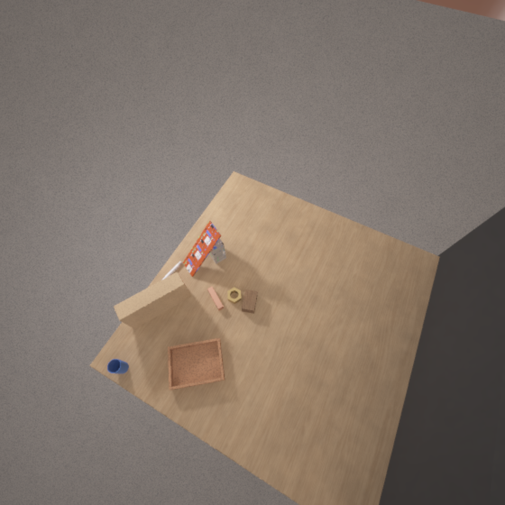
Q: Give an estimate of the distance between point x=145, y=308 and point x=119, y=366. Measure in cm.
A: 17.1 centimeters
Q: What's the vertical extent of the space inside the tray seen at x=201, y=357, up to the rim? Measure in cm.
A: 2.2 centimeters
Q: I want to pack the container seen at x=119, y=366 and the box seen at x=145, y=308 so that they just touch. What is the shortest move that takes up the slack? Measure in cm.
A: 8.4 centimeters
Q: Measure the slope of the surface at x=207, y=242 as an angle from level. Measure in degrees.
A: 49 deg
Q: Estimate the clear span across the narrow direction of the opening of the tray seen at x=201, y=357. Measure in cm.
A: 9.0 centimeters
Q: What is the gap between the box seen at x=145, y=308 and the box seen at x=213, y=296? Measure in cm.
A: 5.0 centimeters
